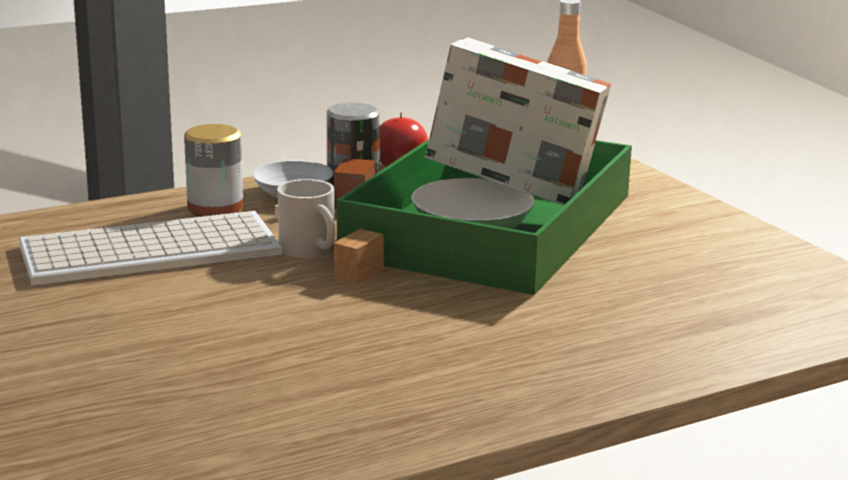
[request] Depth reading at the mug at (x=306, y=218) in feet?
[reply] 5.6 ft
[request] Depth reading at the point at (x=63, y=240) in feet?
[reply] 5.6 ft
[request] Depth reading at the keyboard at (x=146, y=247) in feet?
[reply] 5.6 ft
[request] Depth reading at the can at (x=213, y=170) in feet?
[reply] 6.0 ft
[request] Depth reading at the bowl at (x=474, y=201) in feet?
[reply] 6.1 ft
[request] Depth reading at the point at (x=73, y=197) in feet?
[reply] 13.4 ft
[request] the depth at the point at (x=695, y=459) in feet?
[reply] 9.1 ft
